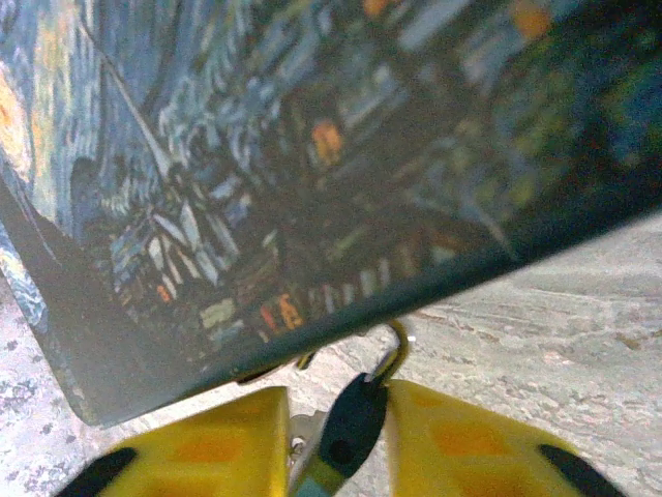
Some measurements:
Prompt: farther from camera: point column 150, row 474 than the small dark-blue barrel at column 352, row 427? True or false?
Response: false

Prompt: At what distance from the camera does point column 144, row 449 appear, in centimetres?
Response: about 6.4 cm

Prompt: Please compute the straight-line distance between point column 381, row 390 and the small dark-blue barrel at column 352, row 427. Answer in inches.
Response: about 0.5 in

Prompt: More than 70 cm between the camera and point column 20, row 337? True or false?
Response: false

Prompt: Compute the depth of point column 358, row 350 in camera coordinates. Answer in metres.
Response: about 0.141 m

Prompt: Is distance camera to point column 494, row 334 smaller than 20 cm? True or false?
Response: true

